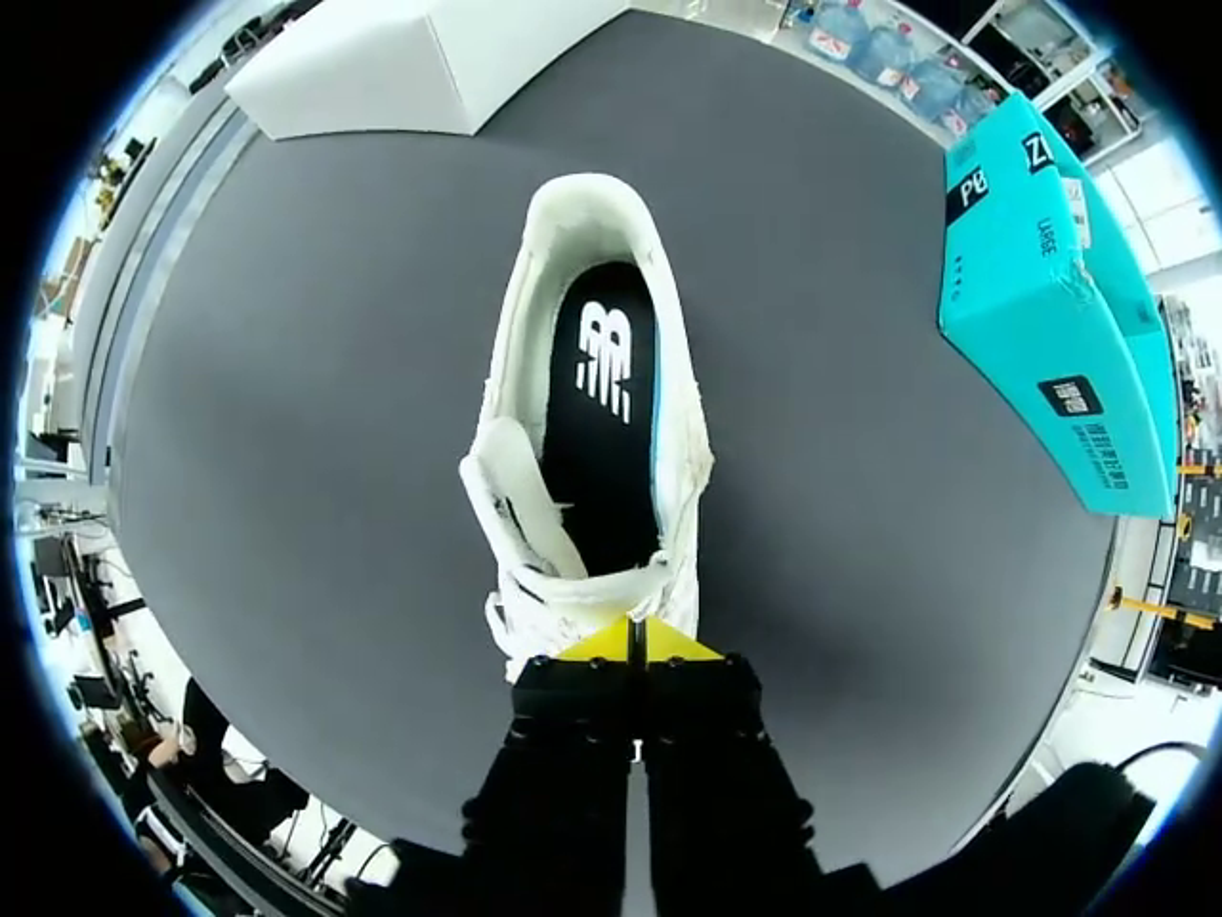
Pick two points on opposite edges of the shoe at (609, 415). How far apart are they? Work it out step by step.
Physical size ≈ 8.0 cm
Edges: (474, 440), (699, 399)
Size in the image = √((699 - 474)² + (440 - 399)²) = 229 px
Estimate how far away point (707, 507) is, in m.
0.235
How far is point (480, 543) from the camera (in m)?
0.227
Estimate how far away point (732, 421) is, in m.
0.236
